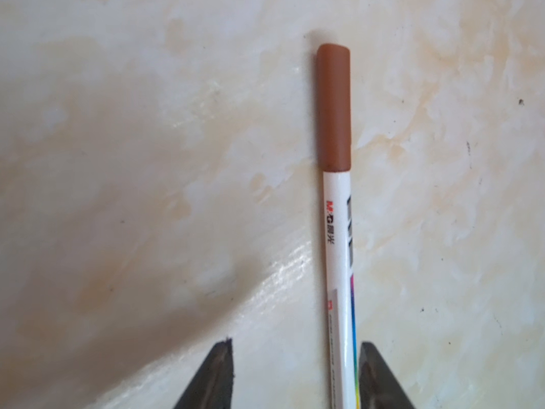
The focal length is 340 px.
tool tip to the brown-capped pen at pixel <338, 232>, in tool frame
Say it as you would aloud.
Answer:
right two centimetres, up one centimetre, forward four centimetres
